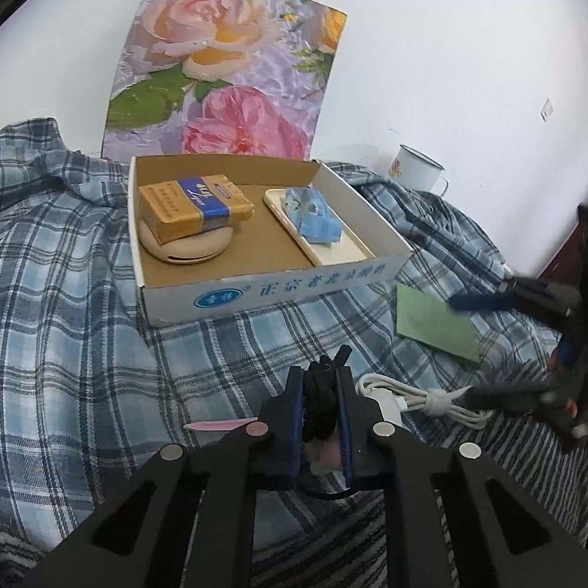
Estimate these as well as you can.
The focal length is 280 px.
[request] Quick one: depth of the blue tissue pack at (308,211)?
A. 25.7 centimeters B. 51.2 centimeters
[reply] A.
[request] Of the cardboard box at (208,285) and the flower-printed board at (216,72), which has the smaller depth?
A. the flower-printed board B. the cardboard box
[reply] B.
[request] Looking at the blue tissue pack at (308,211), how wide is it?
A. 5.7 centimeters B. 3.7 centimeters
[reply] B.
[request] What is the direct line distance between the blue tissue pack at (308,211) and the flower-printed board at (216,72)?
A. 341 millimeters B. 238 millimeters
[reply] B.
